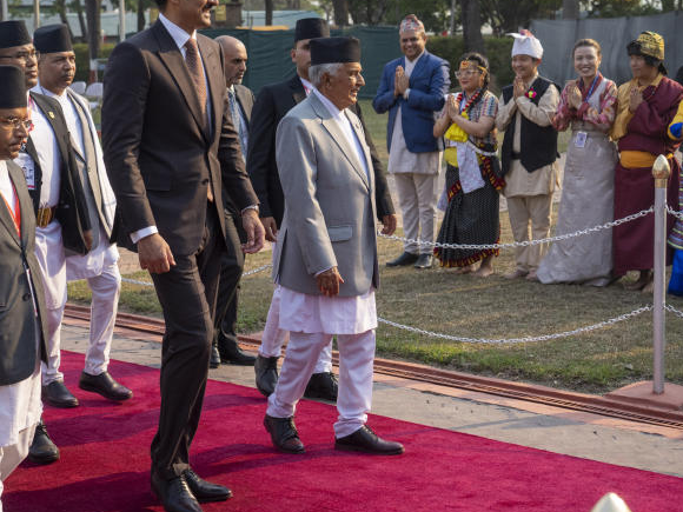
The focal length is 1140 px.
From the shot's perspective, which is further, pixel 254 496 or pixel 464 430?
pixel 464 430

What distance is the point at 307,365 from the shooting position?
17.8 feet

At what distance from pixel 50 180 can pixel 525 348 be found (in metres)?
3.29

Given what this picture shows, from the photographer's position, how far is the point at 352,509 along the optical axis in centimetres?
474

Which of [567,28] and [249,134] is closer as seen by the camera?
[249,134]

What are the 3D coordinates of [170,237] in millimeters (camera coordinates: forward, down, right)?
(4546, -75, -688)

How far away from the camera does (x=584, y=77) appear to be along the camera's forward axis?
918cm

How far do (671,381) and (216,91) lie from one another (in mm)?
3358

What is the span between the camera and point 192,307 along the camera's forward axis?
4.57 metres

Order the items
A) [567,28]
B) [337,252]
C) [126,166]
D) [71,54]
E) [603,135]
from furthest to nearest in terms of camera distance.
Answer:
1. [567,28]
2. [603,135]
3. [71,54]
4. [337,252]
5. [126,166]

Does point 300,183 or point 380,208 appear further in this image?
point 380,208

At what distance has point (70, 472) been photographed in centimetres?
524

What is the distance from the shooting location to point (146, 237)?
433cm

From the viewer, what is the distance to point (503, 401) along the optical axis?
6.40 meters

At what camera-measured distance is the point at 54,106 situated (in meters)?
6.00

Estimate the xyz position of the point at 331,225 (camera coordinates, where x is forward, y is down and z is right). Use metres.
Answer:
(5.27, -0.14, -0.05)

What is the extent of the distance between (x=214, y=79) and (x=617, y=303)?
16.0ft

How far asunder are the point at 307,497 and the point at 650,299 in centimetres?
473

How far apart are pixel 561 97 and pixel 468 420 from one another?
414cm

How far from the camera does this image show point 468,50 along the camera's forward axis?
28.6 m

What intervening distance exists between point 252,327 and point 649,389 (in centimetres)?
296

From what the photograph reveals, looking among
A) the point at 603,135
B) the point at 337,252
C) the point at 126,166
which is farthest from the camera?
the point at 603,135

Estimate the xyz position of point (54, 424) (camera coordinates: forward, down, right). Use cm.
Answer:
(601, 89, -152)
